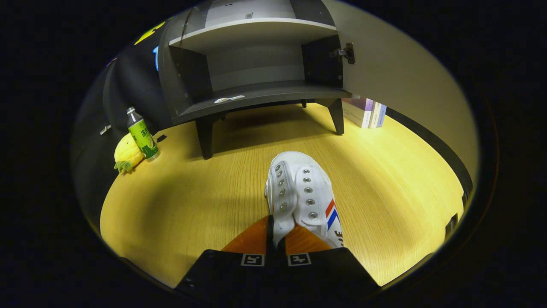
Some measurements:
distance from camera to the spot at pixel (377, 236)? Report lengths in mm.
122 mm.
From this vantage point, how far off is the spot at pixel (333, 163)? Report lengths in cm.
24.2 cm.
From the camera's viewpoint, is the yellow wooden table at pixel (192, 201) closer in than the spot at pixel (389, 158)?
Yep.
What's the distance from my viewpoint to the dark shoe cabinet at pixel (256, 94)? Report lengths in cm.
20.7 cm.
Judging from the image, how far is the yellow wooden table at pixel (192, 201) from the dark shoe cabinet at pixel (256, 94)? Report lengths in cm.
22.6 cm.
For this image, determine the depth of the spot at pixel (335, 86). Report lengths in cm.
25.8 cm.
